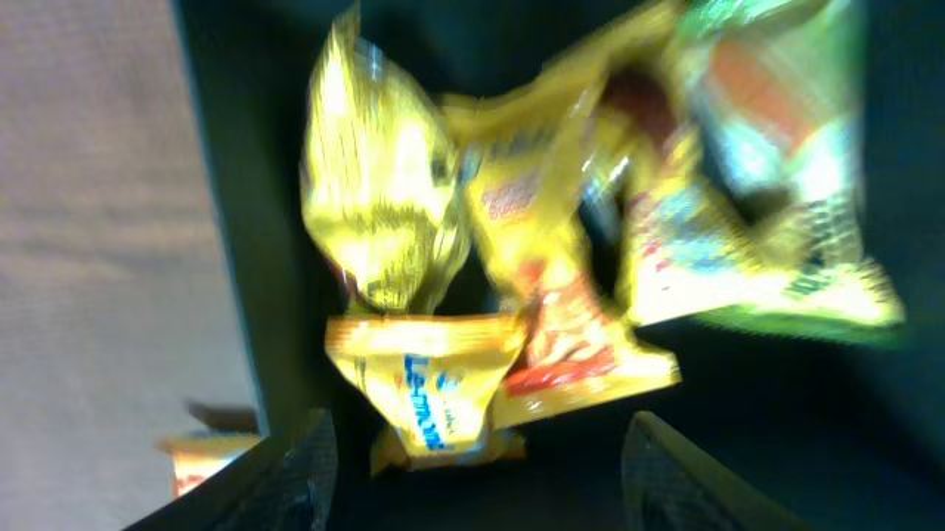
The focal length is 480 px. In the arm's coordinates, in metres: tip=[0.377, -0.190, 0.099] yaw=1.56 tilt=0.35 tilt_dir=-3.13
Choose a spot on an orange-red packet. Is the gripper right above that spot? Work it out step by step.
Orange-red packet: at (558, 332)
Where the gripper would land: (475, 344)
Offset right in the image ≈ 0.027 m
Offset up in the image ≈ 0.005 m
Image right, in the arm's axes = (cos(yaw), sin(yaw)) = (cos(1.56), sin(1.56)) = (0.011, 1.000)
Image up, in the arm's axes = (-sin(yaw), cos(yaw)) = (-1.000, 0.011)
Move = offset right · image right + offset up · image up = 0.027 · (0.011, 1.000) + 0.005 · (-1.000, 0.011) = (-0.005, 0.027) m
Target = tip + move = (0.377, -0.190) + (-0.005, 0.027) = (0.372, -0.163) m
Length of the move = √((-0.005)² + 0.027²) = 0.027 m
Lined up (within 0.02 m)? 0.027 ≥ 0.02, so no
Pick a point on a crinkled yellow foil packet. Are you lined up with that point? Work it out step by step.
Crinkled yellow foil packet: at (381, 192)
Where the gripper would land: (475, 344)
Offset right in the image ≈ -0.034 m
Offset up in the image ≈ 0.051 m
Image right, in the arm's axes = (cos(yaw), sin(yaw)) = (cos(1.56), sin(1.56)) = (0.011, 1.000)
Image up, in the arm's axes = (-sin(yaw), cos(yaw)) = (-1.000, 0.011)
Move = offset right · image right + offset up · image up = -0.034 · (0.011, 1.000) + 0.051 · (-1.000, 0.011) = (-0.051, -0.033) m
Target = tip + move = (0.377, -0.190) + (-0.051, -0.033) = (0.326, -0.223) m
Length of the move = √((-0.051)² + (-0.033)²) = 0.061 m
Lined up (within 0.02 m)? 0.061 ≥ 0.02, so no
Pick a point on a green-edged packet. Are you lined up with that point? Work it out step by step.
Green-edged packet: at (761, 192)
Where the gripper would land: (475, 344)
Offset right in the image ≈ 0.102 m
Offset up in the image ≈ 0.052 m
Image right, in the arm's axes = (cos(yaw), sin(yaw)) = (cos(1.56), sin(1.56)) = (0.011, 1.000)
Image up, in the arm's axes = (-sin(yaw), cos(yaw)) = (-1.000, 0.011)
Move = offset right · image right + offset up · image up = 0.102 · (0.011, 1.000) + 0.052 · (-1.000, 0.011) = (-0.051, 0.103) m
Target = tip + move = (0.377, -0.190) + (-0.051, 0.103) = (0.326, -0.087) m
Length of the move = √((-0.051)² + 0.103²) = 0.115 m
Lined up (within 0.02 m)? 0.115 ≥ 0.02, so no
